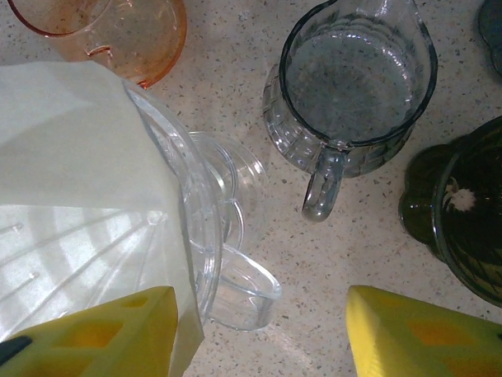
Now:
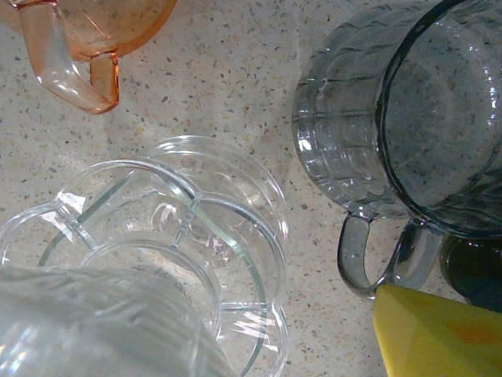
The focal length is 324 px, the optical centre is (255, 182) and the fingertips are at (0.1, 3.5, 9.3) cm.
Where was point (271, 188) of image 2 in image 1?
[258, 169]
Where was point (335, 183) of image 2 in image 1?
[295, 152]
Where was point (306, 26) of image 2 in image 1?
[271, 53]
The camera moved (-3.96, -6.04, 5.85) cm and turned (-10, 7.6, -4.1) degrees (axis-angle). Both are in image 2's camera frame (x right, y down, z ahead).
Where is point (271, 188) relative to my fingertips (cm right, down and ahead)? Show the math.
In image 1: (258, 169)
Lens distortion: small
Without the rotation = (258, 169) rotated by (10, -7.6, 4.1) degrees = (217, 110)
Shift in y = 110 − 188 = -78 px
Pixels from centre = 110 − 182 = -72 px
Depth = (focal length × move down − pixels from centre × move ahead) ÷ shift = (324 × (-6.04) − (-72) × 5.85) ÷ (-78) = (-1956.96 − (-421.2)) ÷ (-78) = -1535.76 ÷ (-78) = 19.7 cm
Right of the camera = (x − centre x) × depth ÷ focal length = (271 − 255) × 19.7 ÷ 324 = 1.0 cm
Down from the camera = (y − centre y) × depth ÷ focal length = (188 − 182) × 19.7 ÷ 324 = 0.4 cm
Offset = (right, down, depth) − fingertips = (1.0, 0.4, 19.7) − (0.1, 3.5, 9.3) = (0.9, -3.1, 10.4) cm
Would the fingertips close on that exact spot? no
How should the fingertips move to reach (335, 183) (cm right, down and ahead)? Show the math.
In image 1: (295, 152)
Lens distortion: small
Without the rotation = (295, 152) rotated by (10, -7.6, 4.1) degrees = (256, 95)
Shift in y = 95 − 183 = -88 px
Pixels from centre = 95 − 182 = -87 px
Depth = (focal length × move down − pixels from centre × move ahead) ÷ shift = (324 × (-6.04) − (-87) × 5.85) ÷ (-88) = (-1956.96 − (-508.95)) ÷ (-88) = -1448.01 ÷ (-88) = 16.5 cm
Right of the camera = (x − centre x) × depth ÷ focal length = (335 − 255) × 16.5 ÷ 324 = 4.1 cm
Down from the camera = (y − centre y) × depth ÷ focal length = (183 − 182) × 16.5 ÷ 324 = 0.1 cm
Offset = (right, down, depth) − fingertips = (4.1, 0.1, 16.5) − (0.1, 3.5, 9.3) = (4.0, -3.4, 7.2) cm
Would the fingertips close on that exact spot? no
